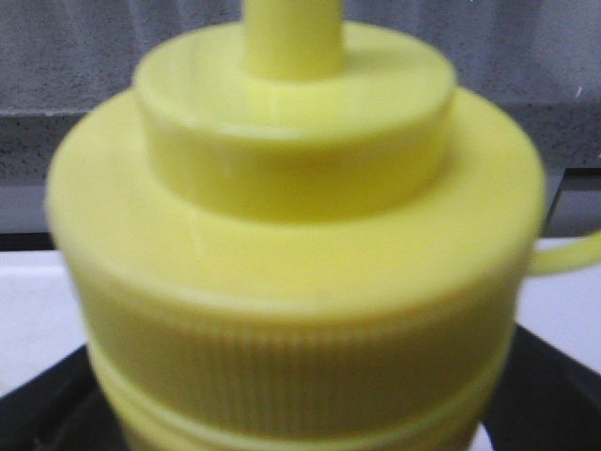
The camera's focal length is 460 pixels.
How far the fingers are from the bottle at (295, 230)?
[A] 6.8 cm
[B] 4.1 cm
[A]
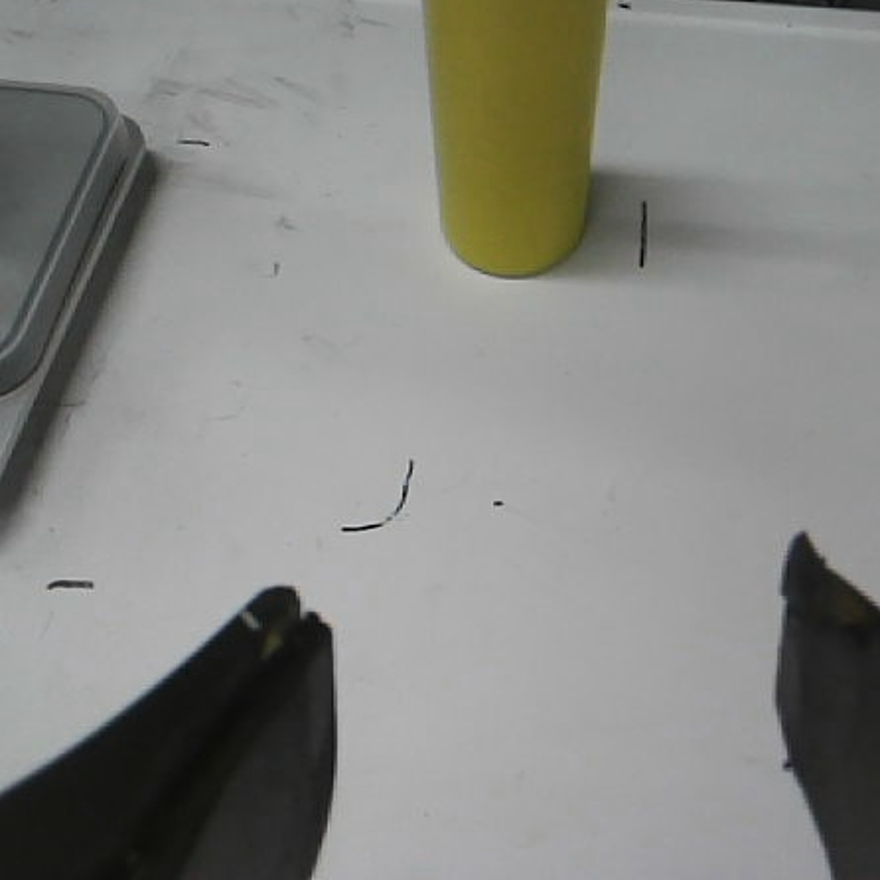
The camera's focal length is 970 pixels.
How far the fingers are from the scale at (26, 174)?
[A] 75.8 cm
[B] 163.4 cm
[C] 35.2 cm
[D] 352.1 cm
[C]
